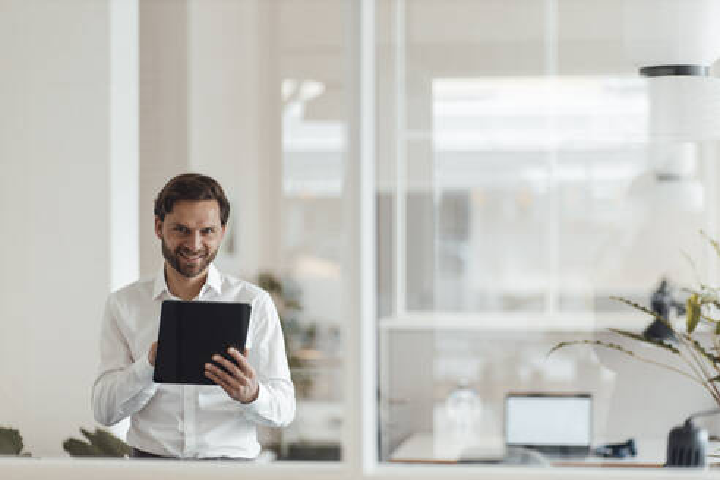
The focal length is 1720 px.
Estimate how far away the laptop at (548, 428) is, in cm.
732.2
